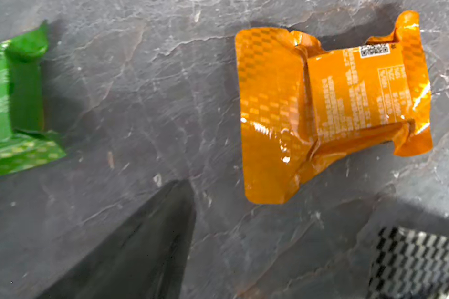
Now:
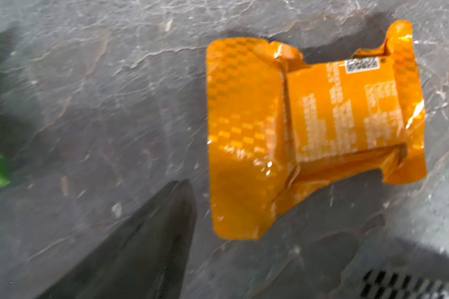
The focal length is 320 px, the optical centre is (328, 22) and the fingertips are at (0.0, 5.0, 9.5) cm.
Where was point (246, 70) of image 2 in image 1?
[270, 56]
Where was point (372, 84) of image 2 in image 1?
[383, 68]
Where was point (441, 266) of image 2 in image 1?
[445, 228]
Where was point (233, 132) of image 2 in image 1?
[262, 109]
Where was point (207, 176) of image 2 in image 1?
[239, 149]
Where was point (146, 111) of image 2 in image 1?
[180, 94]
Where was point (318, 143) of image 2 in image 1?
[336, 120]
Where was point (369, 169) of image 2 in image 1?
[382, 142]
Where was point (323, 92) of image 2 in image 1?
[340, 74]
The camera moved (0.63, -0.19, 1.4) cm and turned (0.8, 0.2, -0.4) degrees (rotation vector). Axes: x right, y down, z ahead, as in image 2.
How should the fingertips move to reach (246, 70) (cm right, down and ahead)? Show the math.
In image 1: (270, 56)
Lens distortion: small
Corrected for the turn = (270, 56) rotated by (-0.8, -0.2, 0.4) degrees = (269, 60)
Shift in x = 269 − 246 = 23 px
Pixels from centre = 269 − 328 = -59 px
Depth = (focal length × move right − pixels from centre × move ahead) ÷ shift = (320 × 0.63 − (-59) × 1.4) ÷ 23 = (201.6 − (-82.6)) ÷ 23 = 284.2 ÷ 23 = 12.4 cm
Right of the camera = (x − centre x) × depth ÷ focal length = (246 − 328) × 12.4 ÷ 320 = -3.2 cm
Down from the camera = (y − centre y) × depth ÷ focal length = (70 − 22) × 12.4 ÷ 320 = 1.9 cm
From the fingertips = (right, down, depth) − fingertips = (-3.2, 1.9, 12.4) − (0.0, 5.0, 9.5) = (-3.2, -3.1, 2.9) cm
Between the fingers? no
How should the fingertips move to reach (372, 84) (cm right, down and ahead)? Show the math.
In image 1: (383, 68)
Lens distortion: small, but non-square pixels can throw off triangulation
Estimated depth ≈ 11.9 cm
Right of the camera = (x − centre x) × depth ÷ focal length = (372 − 328) × 11.9 ÷ 320 = 1.6 cm
Down from the camera = (y − centre y) × depth ÷ focal length = (84 − 22) × 11.9 ÷ 320 = 2.3 cm
From the fingertips = (right, down, depth) − fingertips = (1.6, 2.3, 11.9) − (0.0, 5.0, 9.5) = (1.6, -2.7, 2.4) cm
Between the fingers? no
